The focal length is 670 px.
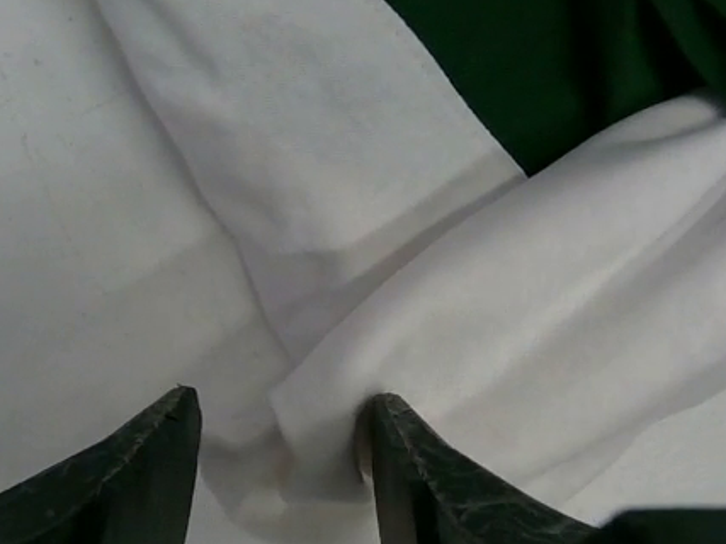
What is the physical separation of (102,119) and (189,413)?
3.36 inches

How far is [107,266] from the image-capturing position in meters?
0.182

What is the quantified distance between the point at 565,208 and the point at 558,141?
3.3 centimetres

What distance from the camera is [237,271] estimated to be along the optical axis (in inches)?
7.64

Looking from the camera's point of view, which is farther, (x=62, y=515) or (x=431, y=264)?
(x=431, y=264)

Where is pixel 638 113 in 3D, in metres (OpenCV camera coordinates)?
(0.074, -0.042, 0.190)

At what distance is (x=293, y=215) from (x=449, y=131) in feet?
0.152

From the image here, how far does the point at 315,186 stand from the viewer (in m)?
0.164

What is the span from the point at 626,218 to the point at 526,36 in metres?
0.056

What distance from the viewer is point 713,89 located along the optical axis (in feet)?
0.623

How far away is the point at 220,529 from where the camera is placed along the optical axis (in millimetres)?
209

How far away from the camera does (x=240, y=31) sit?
15.2cm

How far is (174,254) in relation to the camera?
18.8 centimetres

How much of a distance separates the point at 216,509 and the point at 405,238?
0.108m

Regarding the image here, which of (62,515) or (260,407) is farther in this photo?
(260,407)

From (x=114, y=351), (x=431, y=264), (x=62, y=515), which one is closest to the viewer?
(x=62, y=515)

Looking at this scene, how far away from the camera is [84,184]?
176mm

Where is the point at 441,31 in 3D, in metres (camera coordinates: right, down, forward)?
(0.020, -0.061, 0.178)

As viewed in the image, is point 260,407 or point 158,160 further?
point 260,407

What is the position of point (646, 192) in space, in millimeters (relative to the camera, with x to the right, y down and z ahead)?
(69, -19, 172)

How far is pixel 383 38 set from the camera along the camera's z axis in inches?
6.54

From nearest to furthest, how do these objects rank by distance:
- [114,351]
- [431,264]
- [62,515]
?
[62,515]
[431,264]
[114,351]

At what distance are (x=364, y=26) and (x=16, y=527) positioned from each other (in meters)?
0.133
